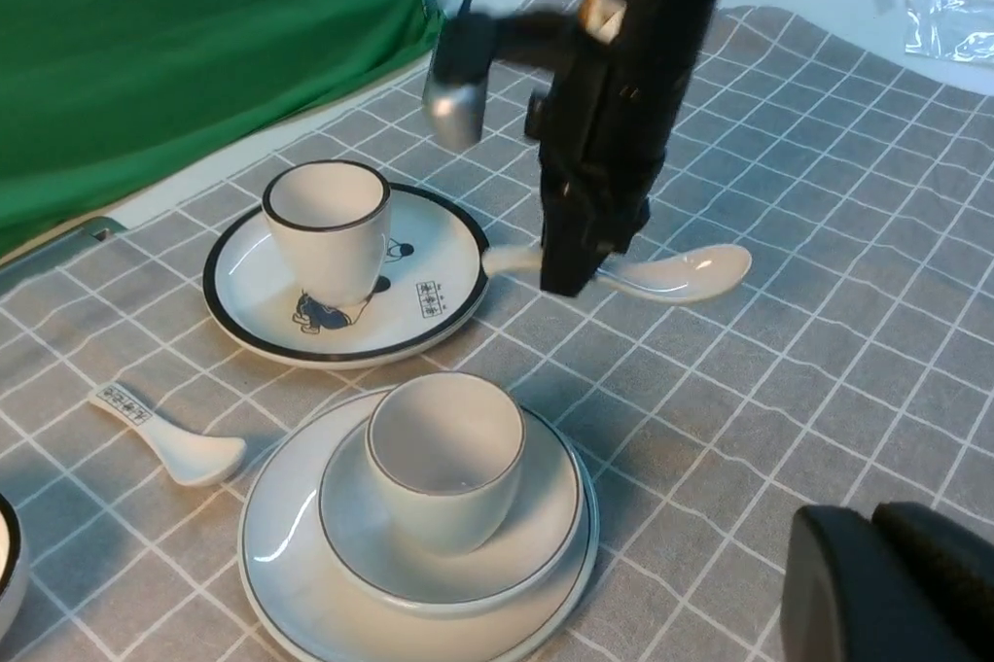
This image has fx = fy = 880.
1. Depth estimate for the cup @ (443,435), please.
About 42.4 cm from the camera.
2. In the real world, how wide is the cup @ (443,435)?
The cup @ (443,435): about 6.6 cm.
